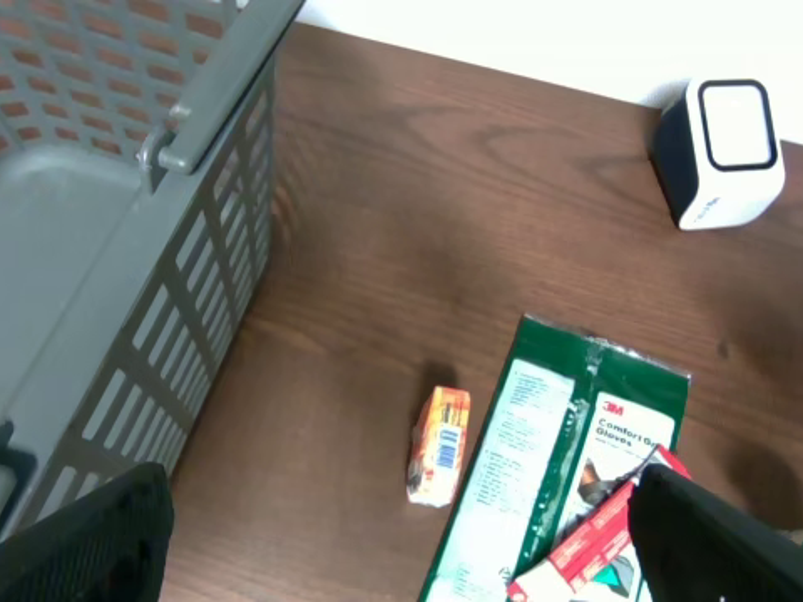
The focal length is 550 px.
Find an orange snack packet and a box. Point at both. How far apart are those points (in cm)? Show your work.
Orange snack packet: at (439, 433), depth ~ 36.3 cm
Box: at (581, 387), depth ~ 42.4 cm
Difference across the image ~ 11.8 cm
Depth difference = 42.4 - 36.3 = 6.1 cm
Total distance = sqrt(difference across the image**2 + depth difference**2) = sqrt(11.8**2 + 6.1**2) = 13.3 cm
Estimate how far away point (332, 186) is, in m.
0.50
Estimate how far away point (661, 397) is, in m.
0.42
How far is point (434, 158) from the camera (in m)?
0.52
